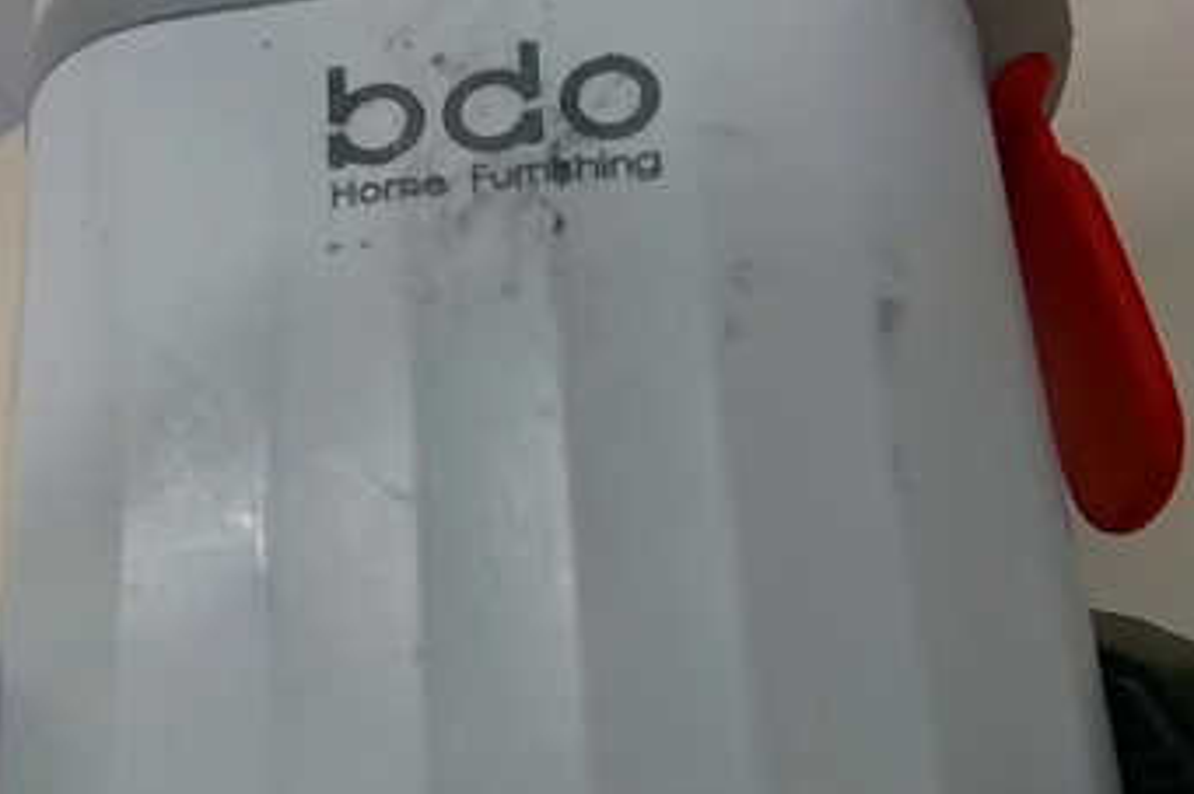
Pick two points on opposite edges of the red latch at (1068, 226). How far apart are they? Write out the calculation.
True span ≈ 3.2 cm
Edges: (1026, 57), (1143, 525)
Span in pixels = √((1143 - 1026)² + (525 - 57)²) = 482 px
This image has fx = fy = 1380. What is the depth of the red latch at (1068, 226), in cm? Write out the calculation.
Depth = focal length · true span / span in pixels = 1380 · 3.2 / 482 = 9.2 cm
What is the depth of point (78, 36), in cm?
8.8
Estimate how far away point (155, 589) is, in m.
0.072
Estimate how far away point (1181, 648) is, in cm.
7.8
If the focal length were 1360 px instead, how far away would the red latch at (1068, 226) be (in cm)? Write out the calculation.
Depth = focal length · true span / span in pixels = 1360 · 3.2 / 482 = 9.0 cm
